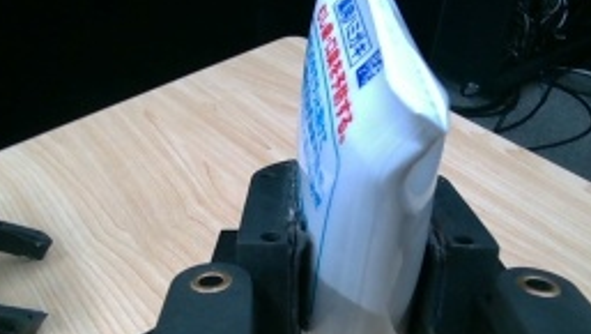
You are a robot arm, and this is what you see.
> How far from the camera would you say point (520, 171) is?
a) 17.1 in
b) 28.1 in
a) 17.1 in
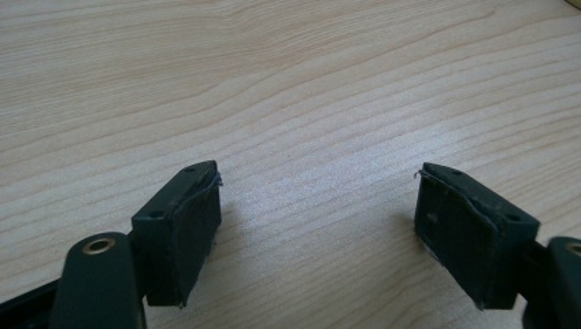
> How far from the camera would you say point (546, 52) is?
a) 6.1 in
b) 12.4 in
a) 6.1 in
